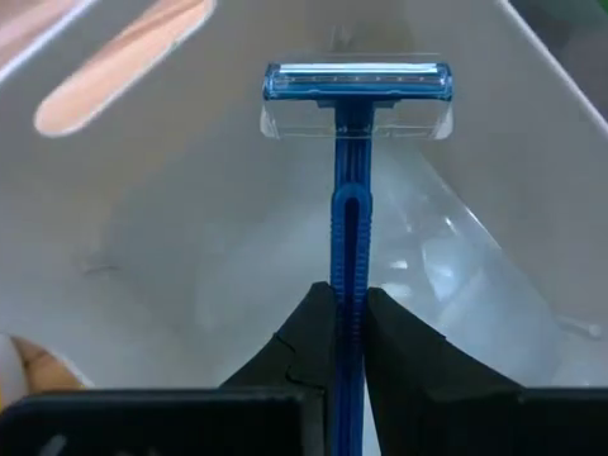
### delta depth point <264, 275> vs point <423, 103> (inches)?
2.9

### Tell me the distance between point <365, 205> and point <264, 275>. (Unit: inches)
3.2

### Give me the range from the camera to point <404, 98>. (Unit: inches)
3.3

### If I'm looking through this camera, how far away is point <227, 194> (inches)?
6.3

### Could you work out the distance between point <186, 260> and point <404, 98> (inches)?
4.2

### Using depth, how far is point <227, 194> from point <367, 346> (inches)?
3.7

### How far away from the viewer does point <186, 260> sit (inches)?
6.3

